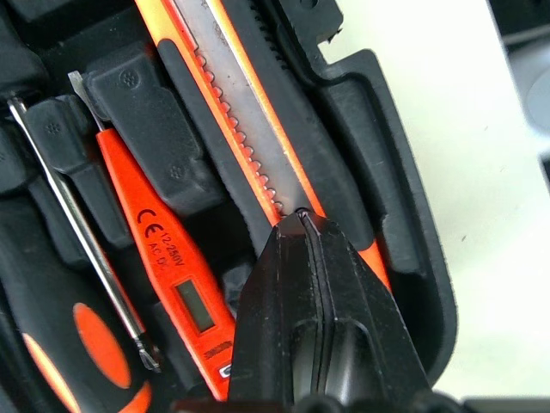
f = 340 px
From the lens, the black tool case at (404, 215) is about nine centimetres away.
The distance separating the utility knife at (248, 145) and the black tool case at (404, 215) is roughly five centimetres.
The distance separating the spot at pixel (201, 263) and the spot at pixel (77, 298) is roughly four centimetres.
